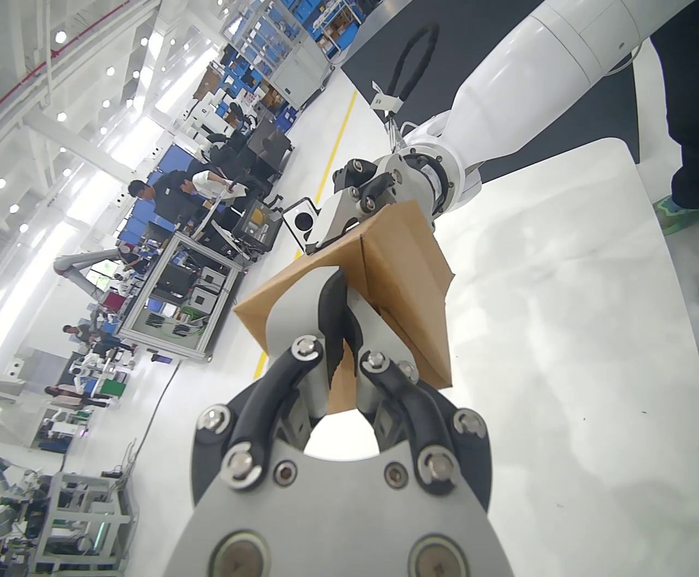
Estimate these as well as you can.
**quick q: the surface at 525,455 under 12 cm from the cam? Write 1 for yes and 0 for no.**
0

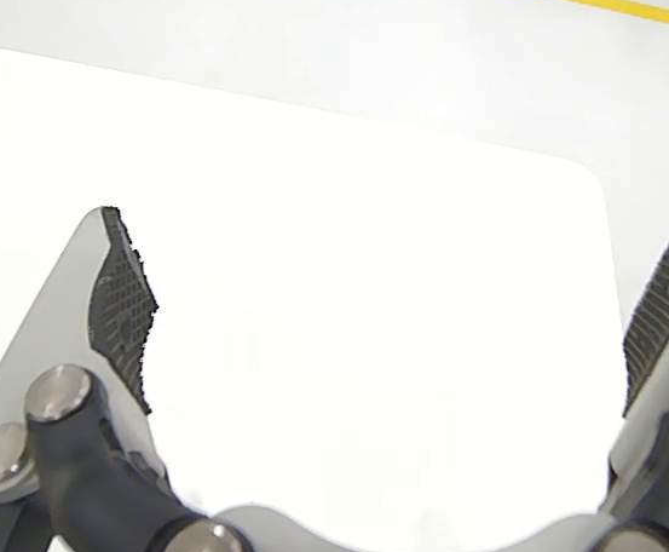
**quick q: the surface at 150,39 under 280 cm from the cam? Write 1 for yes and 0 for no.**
1

